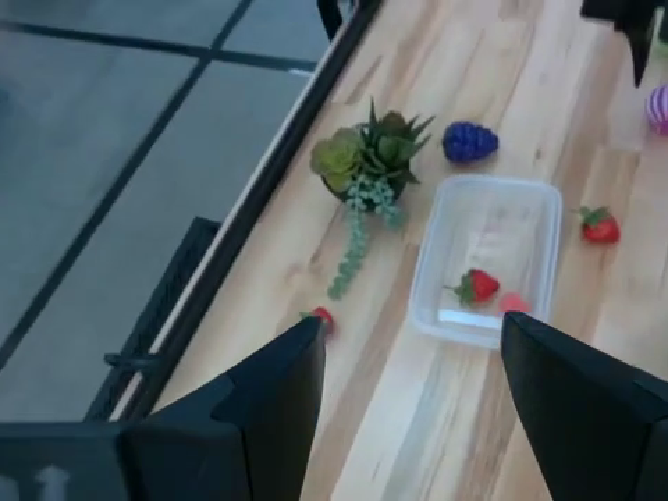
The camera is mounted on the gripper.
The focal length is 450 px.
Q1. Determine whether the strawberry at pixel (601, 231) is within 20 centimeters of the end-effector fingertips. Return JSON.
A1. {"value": false}

